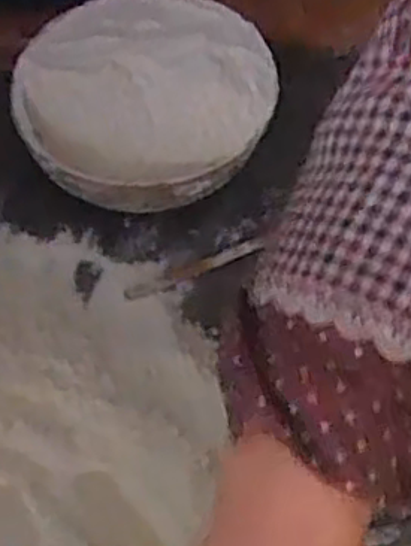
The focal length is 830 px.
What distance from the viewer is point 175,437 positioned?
505mm

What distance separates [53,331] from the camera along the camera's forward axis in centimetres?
55.0

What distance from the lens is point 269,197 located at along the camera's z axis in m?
0.66

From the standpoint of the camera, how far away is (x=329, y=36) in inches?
29.84

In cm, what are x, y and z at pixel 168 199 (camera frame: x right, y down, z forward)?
(-2.7, -5.1, 60.6)

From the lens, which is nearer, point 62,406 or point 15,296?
point 62,406

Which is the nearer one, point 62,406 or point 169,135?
point 62,406

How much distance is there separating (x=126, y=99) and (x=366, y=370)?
1.276ft

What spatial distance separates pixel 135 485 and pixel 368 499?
241 millimetres

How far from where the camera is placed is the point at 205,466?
1.600 ft

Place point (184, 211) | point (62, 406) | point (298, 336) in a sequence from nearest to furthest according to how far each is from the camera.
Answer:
point (298, 336)
point (62, 406)
point (184, 211)

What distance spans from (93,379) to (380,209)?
0.27 m

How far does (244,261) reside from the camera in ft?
2.06

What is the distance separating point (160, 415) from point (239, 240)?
170mm

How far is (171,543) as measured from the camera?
47.4 cm

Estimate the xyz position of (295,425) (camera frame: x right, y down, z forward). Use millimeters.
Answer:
(30, 51, 280)

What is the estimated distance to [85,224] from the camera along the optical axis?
0.64 metres

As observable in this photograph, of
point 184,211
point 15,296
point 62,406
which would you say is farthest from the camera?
point 184,211

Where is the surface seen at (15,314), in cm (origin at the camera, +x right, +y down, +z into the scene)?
(-12.7, 2.7, 55.2)

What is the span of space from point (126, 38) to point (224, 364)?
0.40 meters

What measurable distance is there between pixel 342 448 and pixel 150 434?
0.24m

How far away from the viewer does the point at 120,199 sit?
59.9 centimetres
